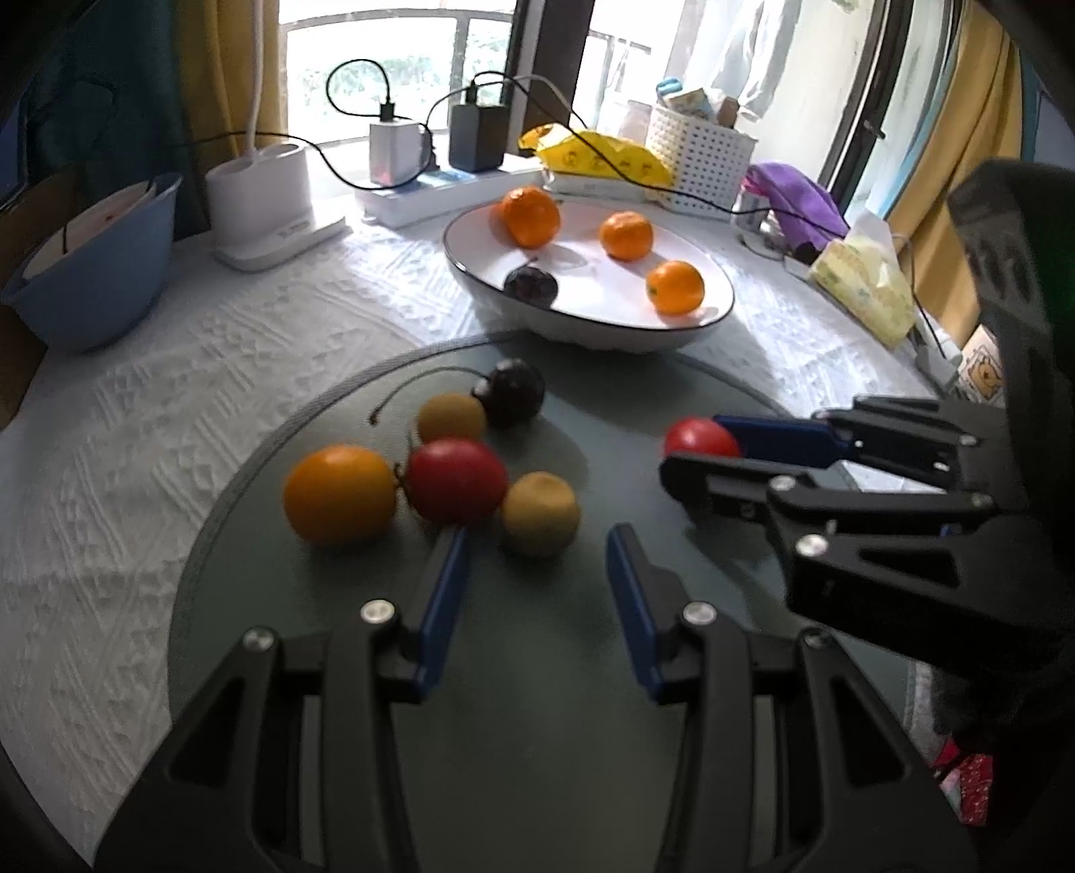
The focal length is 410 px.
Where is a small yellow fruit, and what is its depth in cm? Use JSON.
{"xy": [541, 514], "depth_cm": 11.8}
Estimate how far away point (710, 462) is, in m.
0.123
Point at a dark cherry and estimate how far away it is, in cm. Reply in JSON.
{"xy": [518, 393], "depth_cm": 14.9}
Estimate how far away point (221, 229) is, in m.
0.216
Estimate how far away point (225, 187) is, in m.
0.193
